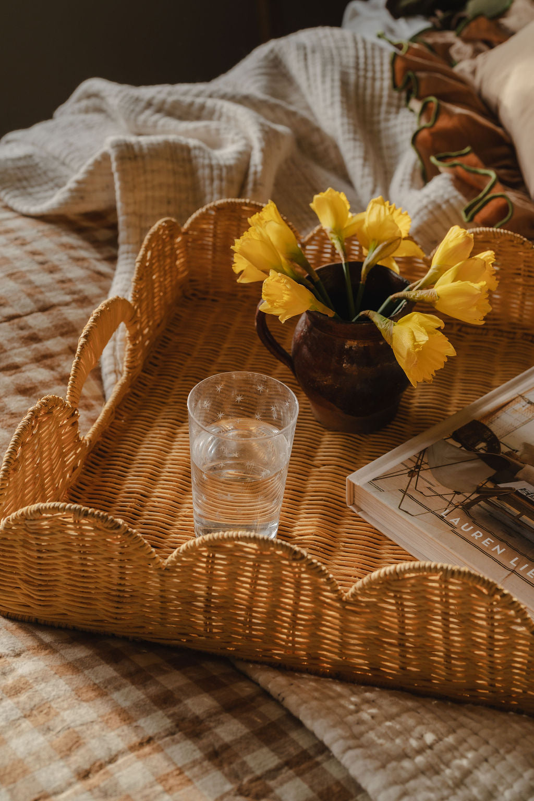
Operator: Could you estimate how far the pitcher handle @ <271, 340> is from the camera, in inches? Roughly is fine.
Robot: 35 inches
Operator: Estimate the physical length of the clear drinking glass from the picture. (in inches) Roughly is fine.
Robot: 5 inches
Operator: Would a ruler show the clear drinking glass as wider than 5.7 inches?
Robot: No
